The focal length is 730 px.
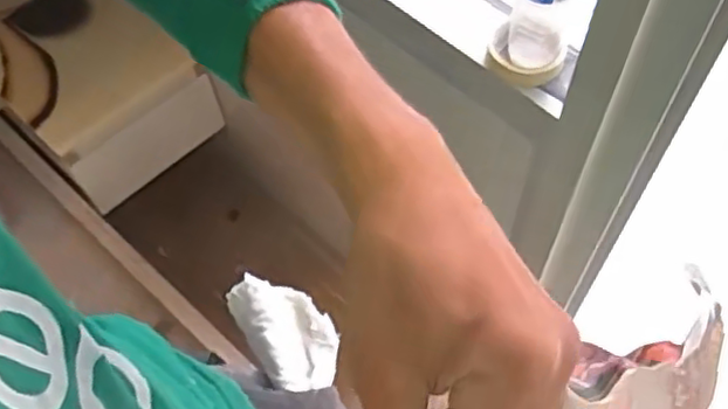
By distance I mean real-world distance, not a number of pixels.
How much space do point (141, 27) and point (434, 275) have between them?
5.300 feet

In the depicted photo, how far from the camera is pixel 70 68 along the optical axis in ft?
5.587

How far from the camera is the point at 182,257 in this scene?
2.002 metres

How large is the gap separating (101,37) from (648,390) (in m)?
1.602

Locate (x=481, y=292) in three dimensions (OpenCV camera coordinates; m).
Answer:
(0.037, 0.027, 0.222)

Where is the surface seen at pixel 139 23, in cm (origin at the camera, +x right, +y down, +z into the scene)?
(-49.6, -40.7, 169.4)

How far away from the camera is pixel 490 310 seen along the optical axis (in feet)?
0.720

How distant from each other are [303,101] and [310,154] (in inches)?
60.57

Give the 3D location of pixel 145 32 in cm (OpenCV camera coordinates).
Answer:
(-48.1, -38.7, 168.6)

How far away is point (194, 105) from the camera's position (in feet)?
5.917

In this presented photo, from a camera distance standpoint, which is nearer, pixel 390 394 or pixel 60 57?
pixel 390 394

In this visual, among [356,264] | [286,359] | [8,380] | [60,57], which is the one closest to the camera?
[356,264]

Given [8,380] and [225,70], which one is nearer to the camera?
[8,380]

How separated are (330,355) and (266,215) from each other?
1.322m

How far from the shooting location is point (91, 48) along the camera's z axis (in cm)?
169.7

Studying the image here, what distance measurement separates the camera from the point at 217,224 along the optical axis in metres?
1.966

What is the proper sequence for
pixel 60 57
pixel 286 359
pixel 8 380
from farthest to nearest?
pixel 60 57 → pixel 286 359 → pixel 8 380

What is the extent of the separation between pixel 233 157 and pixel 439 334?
5.588ft

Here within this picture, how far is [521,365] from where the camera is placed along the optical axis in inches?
8.38

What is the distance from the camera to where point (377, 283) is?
0.242 m

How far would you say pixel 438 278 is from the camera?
226 millimetres

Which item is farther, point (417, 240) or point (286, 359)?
point (286, 359)

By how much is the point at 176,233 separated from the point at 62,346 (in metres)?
1.709
